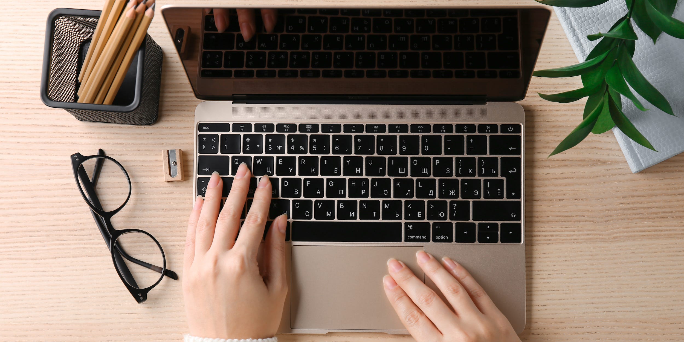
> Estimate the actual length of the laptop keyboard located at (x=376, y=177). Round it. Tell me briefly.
Roughly 11 inches at its longest.
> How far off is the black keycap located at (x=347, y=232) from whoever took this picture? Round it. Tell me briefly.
Approximately 15 inches.
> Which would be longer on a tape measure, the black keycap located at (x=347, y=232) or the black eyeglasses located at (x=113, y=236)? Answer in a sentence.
The black eyeglasses are bigger in reality.
